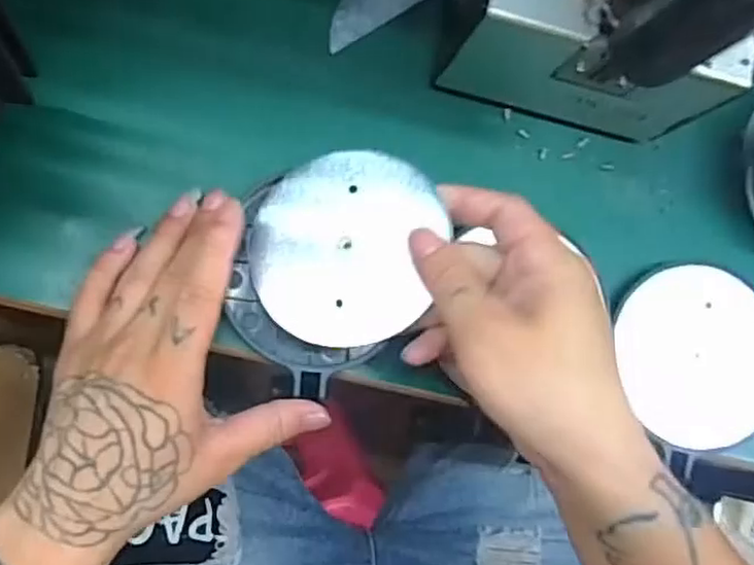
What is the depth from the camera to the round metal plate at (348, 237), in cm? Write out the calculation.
Edges: (245, 236), (452, 236)
Actual span parallel to the image plane ~ 9.7 cm
Span in the image = 452 - 245 = 207 px
Focal length ~ 680 px
Distance from the camera = focal length * actual span / span in the image = 680 * 9.7 / 207 = 31.9 cm
